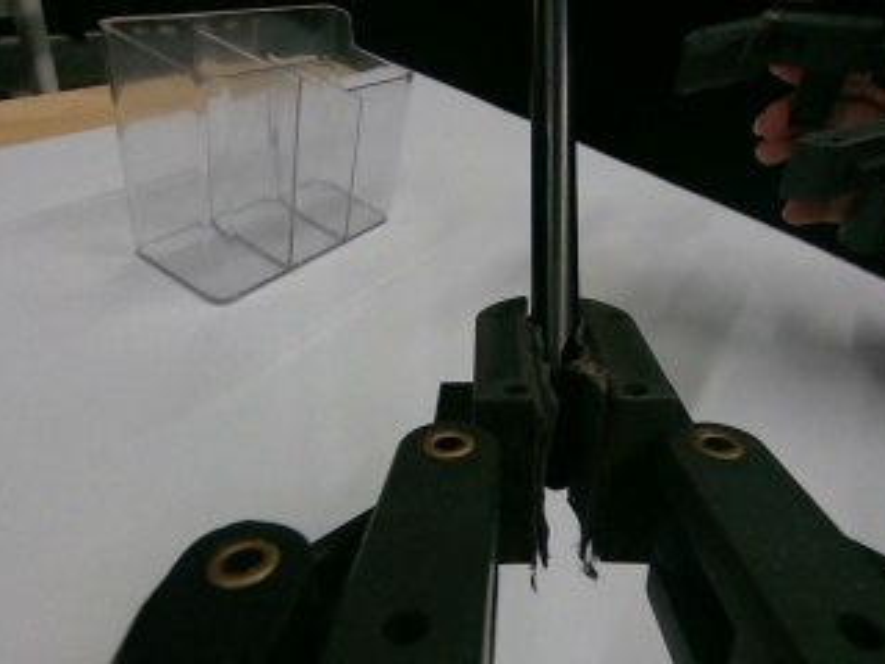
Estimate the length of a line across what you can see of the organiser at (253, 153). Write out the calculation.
True size ≈ 13.0 cm
Edge pixels: (123, 163), (399, 145)
Size in pixels = √((399 - 123)² + (163 - 145)²) = 277 px
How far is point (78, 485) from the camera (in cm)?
18.9
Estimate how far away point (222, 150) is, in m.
0.228
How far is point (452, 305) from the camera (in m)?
0.308
